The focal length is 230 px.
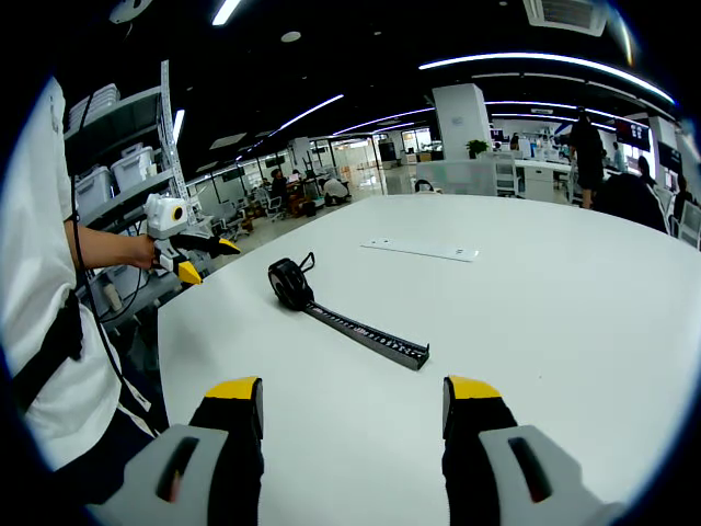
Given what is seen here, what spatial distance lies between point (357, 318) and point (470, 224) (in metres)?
0.462

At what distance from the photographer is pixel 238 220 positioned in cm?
425.5

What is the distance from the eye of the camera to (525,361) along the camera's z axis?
203 millimetres

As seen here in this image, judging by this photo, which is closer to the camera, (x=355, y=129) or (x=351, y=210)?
(x=351, y=210)

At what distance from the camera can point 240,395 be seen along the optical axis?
0.255 ft

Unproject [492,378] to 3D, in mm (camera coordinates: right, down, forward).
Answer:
(150, 118, 202)

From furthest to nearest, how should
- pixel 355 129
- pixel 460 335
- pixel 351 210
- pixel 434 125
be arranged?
pixel 355 129, pixel 434 125, pixel 351 210, pixel 460 335

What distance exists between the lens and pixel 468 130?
3.964 m

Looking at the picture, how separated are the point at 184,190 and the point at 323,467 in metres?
1.292

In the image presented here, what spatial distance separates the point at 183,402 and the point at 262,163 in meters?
6.240

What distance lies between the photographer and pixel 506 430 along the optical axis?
1.96 inches

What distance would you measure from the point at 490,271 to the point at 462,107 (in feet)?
17.562

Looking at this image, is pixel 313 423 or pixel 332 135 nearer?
pixel 313 423

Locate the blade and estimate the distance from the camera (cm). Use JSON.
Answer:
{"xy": [368, 334], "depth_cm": 30.3}

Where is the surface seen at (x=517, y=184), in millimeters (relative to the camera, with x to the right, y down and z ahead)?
(2015, -1066, 2223)

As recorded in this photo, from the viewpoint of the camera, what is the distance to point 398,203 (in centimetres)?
97.6

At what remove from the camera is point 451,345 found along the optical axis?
26.1 centimetres

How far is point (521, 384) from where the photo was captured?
0.180 meters
